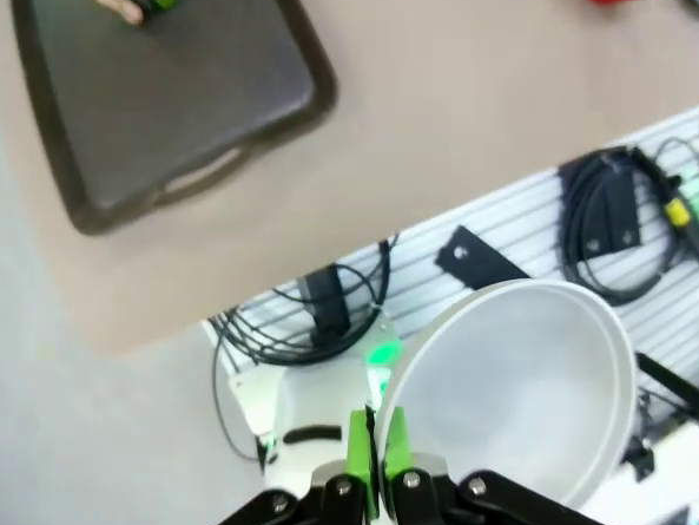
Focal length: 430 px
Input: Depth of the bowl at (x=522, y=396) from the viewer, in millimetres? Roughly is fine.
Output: about 185 millimeters
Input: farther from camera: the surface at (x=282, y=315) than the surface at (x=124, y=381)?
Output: no
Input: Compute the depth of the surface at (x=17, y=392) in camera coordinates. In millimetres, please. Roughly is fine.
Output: about 1097 millimeters
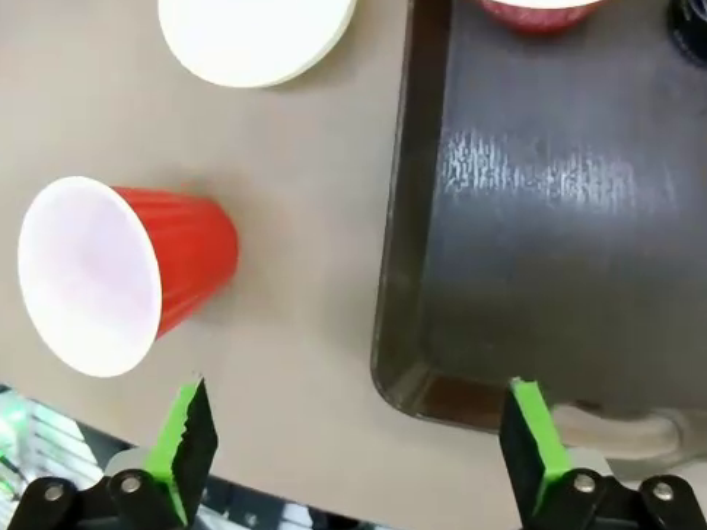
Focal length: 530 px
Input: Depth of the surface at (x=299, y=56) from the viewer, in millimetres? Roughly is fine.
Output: about 241 millimeters
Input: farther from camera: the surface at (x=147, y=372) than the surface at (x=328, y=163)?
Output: yes
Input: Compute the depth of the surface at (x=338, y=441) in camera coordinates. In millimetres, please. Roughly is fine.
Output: about 330 millimeters
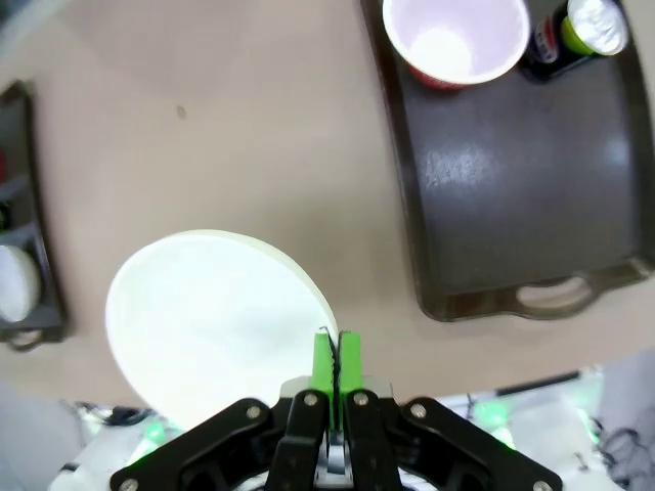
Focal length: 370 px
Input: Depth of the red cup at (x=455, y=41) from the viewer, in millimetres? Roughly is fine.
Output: about 293 millimeters
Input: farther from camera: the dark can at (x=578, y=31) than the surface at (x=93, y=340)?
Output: no
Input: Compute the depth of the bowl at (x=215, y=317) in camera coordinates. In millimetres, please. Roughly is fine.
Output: about 190 millimeters
